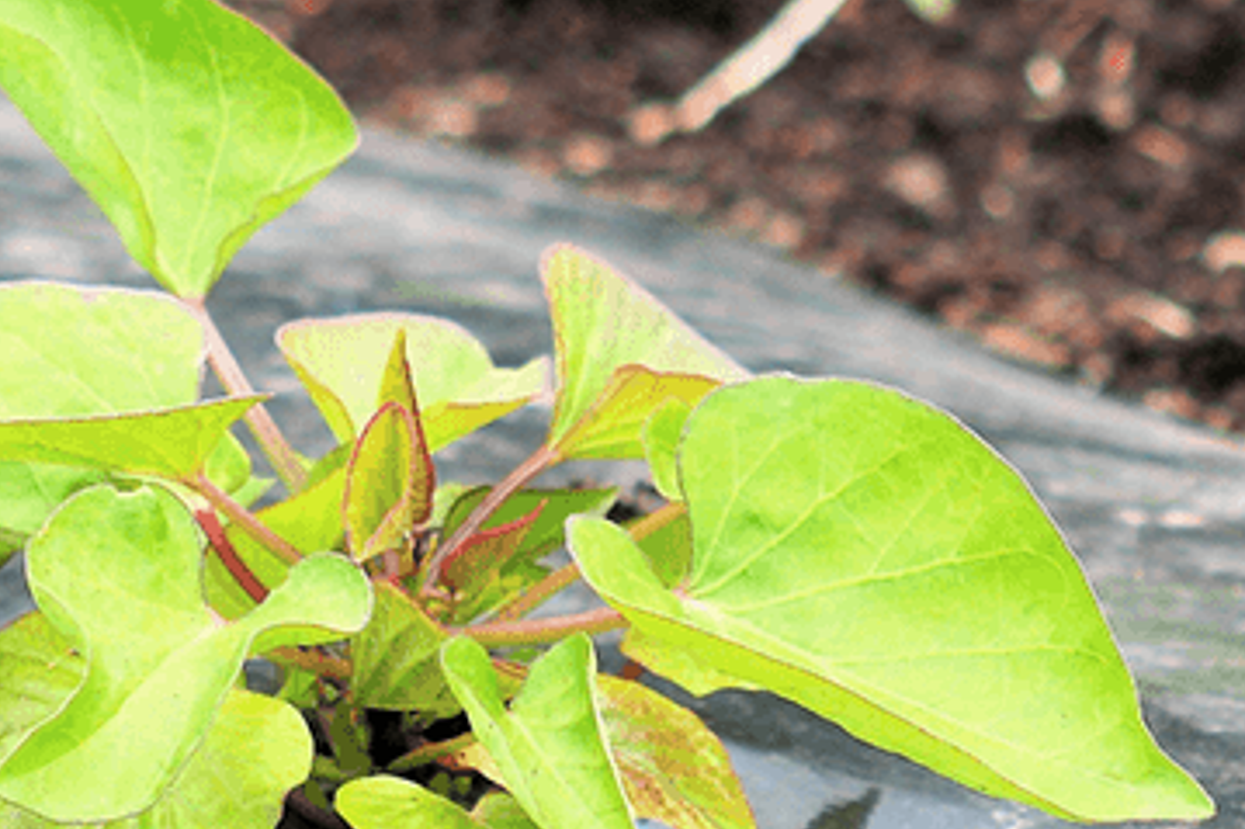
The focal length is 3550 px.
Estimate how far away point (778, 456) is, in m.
0.465
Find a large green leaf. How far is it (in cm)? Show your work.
Location: (889, 601)
Edge pixels: (681, 469), (1208, 802)
Apparent size = sqrt((1208 - 681)**2 + (802 - 469)**2) = 623 px
Actual size ~ 8.0 cm
Depth = focal length * actual size / apparent size = 3550 * 8.0 / 623 = 45.6 cm
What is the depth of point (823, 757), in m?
0.565
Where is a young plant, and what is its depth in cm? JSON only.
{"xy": [320, 563], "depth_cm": 45.7}
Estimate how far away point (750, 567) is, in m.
0.464
